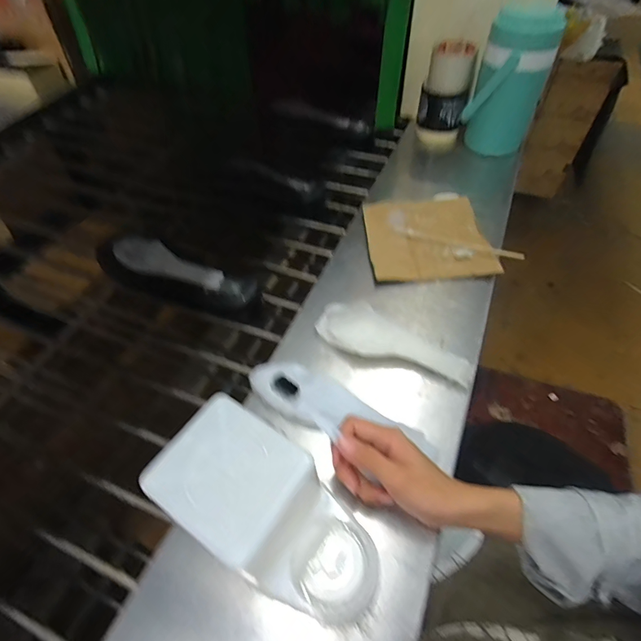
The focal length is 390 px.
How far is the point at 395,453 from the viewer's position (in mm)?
342

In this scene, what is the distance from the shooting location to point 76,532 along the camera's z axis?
0.674 metres

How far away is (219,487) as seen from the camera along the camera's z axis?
29.6 cm

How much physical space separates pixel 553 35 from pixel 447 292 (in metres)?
0.448

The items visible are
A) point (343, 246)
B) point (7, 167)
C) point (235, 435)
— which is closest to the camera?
point (235, 435)

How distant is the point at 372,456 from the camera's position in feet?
1.101

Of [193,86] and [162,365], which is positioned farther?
[193,86]

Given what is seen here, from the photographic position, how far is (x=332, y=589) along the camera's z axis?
0.319m

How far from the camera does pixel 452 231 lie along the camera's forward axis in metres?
0.610

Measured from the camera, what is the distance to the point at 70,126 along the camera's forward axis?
106.0 centimetres

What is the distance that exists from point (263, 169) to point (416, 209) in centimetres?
29.1

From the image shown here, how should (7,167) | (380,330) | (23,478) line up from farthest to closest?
(7,167) → (23,478) → (380,330)

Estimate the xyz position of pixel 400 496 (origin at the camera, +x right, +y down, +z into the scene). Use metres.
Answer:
(0.068, 0.149, 0.330)

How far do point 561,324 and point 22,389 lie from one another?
1699mm

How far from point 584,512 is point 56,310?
1.080m

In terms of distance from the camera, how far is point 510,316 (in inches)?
60.30

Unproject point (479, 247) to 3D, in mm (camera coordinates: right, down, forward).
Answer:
(238, -109, 583)

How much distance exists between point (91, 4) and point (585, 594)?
1425 mm

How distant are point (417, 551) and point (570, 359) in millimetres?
1356

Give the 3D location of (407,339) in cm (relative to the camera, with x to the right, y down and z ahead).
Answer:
(10.6, 2.4, 47.8)

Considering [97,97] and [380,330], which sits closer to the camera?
[380,330]

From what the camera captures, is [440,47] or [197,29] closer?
[440,47]

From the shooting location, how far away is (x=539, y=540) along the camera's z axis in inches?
12.77
